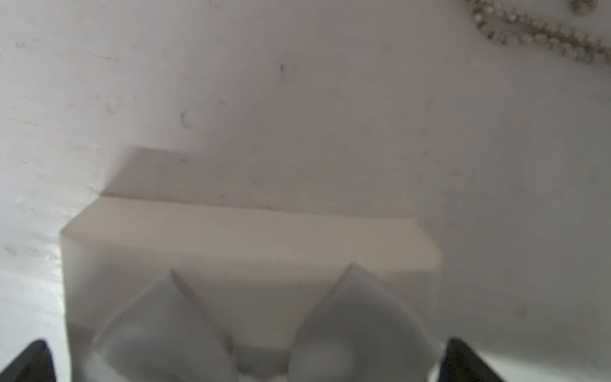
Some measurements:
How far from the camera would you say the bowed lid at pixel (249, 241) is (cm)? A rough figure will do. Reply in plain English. The bowed lid at pixel (249, 241) sits 9 centimeters from the camera.
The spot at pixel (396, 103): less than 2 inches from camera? no
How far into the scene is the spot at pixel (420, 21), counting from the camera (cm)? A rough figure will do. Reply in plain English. The distance between the lens and the spot at pixel (420, 21) is 9 centimeters.
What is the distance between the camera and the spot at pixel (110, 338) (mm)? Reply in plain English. The camera is separated from the spot at pixel (110, 338) by 88 millimeters.
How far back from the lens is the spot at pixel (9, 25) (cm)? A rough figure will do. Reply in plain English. The camera is separated from the spot at pixel (9, 25) by 9 centimeters.
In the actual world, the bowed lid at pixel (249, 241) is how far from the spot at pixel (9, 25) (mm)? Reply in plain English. The Euclidean distance from the bowed lid at pixel (249, 241) to the spot at pixel (9, 25) measures 69 millimeters.
